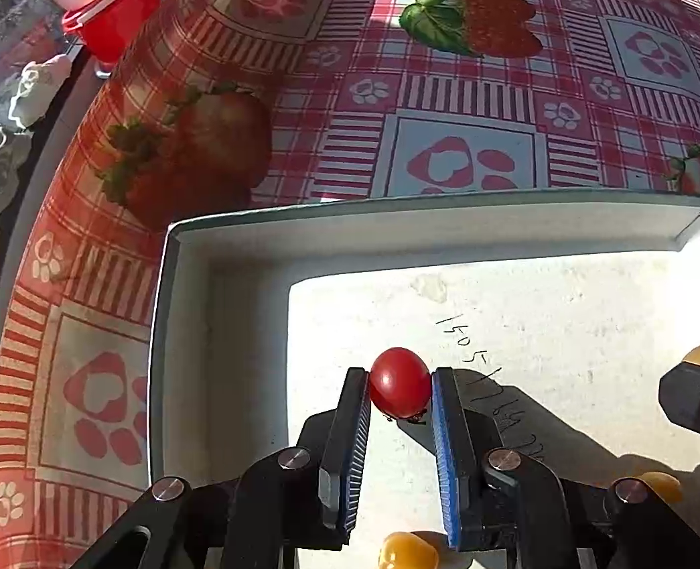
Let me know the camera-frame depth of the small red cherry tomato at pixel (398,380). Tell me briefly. About 113 mm.
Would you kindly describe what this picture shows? A black gripper holds a small, round red item that looks like a cherry tomato over a shallow white box with a few yellow-orange items, set on a red and white cloth patterned with paw prints and strawberries.
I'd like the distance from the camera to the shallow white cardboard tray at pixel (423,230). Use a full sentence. The camera is 141 mm from the shallow white cardboard tray at pixel (423,230).
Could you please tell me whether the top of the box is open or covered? The top of the box is open.
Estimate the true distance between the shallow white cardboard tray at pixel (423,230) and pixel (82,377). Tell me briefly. I get 147 mm.
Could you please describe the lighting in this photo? Bright, strong light falls across the scene and casts sharp, dark shadows.
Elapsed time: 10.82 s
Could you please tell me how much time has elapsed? 10.82 s
